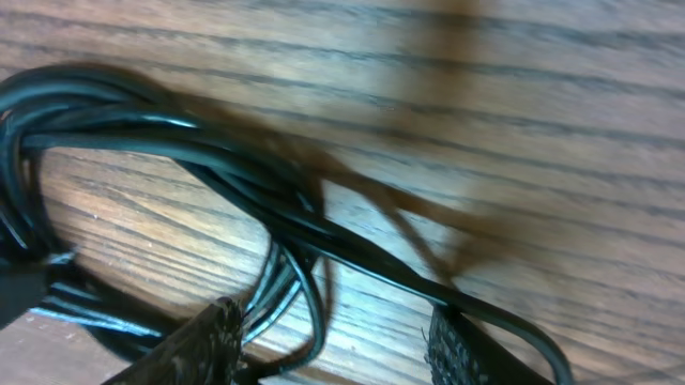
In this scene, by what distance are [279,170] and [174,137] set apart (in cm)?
2.9

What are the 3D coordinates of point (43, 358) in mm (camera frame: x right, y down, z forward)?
(-165, 94, 192)

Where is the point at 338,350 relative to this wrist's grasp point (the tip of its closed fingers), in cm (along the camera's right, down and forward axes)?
(0.0, 2.6, 3.7)

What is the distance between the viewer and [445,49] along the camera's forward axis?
7.5cm

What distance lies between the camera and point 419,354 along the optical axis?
0.123 metres

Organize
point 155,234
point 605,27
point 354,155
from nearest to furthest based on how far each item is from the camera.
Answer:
point 605,27 → point 354,155 → point 155,234

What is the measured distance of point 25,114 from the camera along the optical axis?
0.339ft

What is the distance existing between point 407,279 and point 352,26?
0.220 feet

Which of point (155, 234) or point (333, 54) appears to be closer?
point (333, 54)

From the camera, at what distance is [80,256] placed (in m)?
0.141

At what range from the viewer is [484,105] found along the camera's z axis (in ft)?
0.259

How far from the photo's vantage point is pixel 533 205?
8.7 centimetres

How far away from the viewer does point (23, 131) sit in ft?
0.351

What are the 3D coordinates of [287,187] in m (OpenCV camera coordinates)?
(-0.015, -0.001, 0.098)

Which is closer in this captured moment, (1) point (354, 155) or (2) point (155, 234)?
(1) point (354, 155)

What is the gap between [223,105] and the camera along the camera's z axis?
0.094 metres

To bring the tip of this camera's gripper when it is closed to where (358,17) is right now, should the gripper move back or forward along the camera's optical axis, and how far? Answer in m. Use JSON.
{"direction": "back", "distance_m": 0.019}

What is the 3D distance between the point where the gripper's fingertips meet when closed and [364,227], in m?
0.026

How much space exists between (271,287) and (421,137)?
7.1 cm

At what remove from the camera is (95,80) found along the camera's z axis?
0.315 feet

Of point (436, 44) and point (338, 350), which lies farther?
point (338, 350)

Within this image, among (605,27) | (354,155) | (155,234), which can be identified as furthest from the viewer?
(155,234)

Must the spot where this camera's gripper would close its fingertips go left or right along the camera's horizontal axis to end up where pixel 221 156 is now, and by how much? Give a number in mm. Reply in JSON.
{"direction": "left", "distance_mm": 31}

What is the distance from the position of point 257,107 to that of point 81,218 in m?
0.090

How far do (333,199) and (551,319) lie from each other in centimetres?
7.4

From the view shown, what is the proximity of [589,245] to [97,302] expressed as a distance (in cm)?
18.0

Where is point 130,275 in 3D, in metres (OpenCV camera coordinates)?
(-0.085, 0.034, 0.139)
